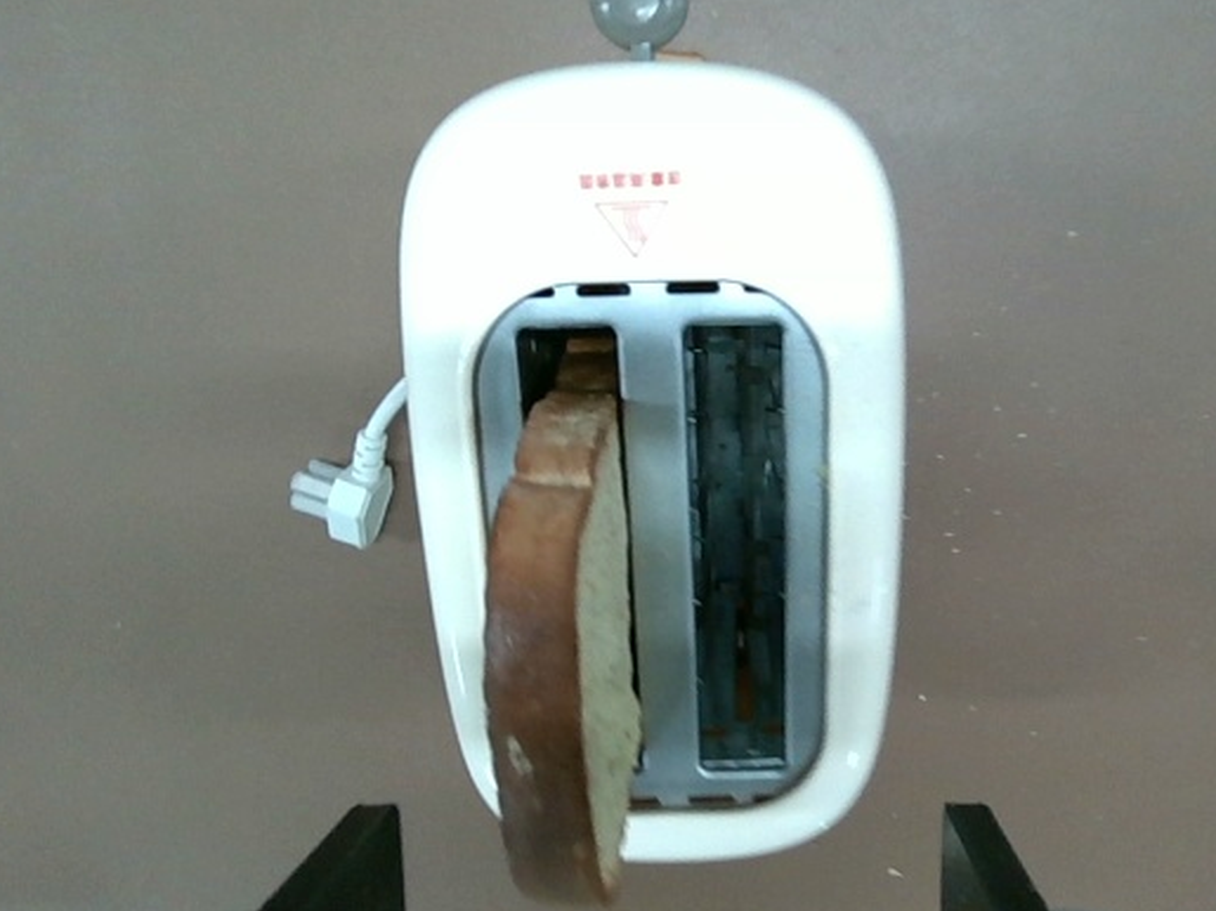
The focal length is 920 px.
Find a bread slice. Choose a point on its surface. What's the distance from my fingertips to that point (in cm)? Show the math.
Where the fingertips would meet: pixel (675, 822), depth ≈ 16.4 cm
Bread slice: pixel (565, 713), depth ≈ 17.0 cm
Forward = object depth − fingertip depth = 17.0 − 16.4 = 0.6 cm
Right of the fingertips ≈ -2.1 cm
Down from the fingertips ≈ -1.8 cm
Total distance = √(forward² + right² + down²) = √(0.6² + (-2.1)² + (-1.8)²) = 2.8 cm
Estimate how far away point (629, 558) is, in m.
0.24
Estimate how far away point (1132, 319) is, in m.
0.38
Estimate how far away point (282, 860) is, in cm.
45.8
